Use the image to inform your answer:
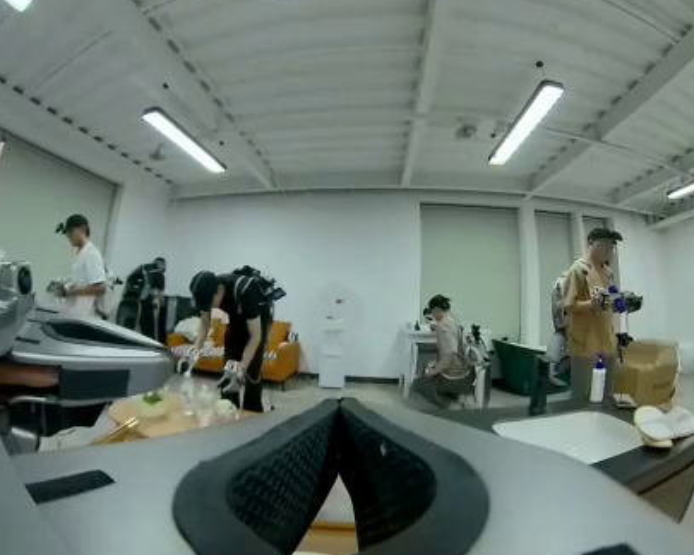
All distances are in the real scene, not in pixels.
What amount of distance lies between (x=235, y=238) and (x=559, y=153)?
4394 millimetres

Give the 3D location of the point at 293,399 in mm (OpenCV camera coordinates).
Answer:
(-552, 1287, 2542)

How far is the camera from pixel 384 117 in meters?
2.241

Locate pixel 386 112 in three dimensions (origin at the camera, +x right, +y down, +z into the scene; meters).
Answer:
(0.373, -1.540, 2.169)

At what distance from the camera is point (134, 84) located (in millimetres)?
1564

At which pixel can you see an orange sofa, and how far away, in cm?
(271,352), 288.1 cm

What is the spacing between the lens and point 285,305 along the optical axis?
3453 mm

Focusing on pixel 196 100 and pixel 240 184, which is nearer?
pixel 196 100

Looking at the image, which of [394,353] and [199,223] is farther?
[199,223]

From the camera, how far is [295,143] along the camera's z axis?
107.35 inches

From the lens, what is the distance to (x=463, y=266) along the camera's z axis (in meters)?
3.359

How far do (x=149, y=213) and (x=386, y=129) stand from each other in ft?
11.685

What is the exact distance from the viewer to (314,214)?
354.3cm

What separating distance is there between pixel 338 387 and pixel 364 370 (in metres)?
0.431

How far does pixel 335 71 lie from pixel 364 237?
2.068m

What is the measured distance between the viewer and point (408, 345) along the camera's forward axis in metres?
2.856

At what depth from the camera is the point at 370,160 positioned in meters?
3.068
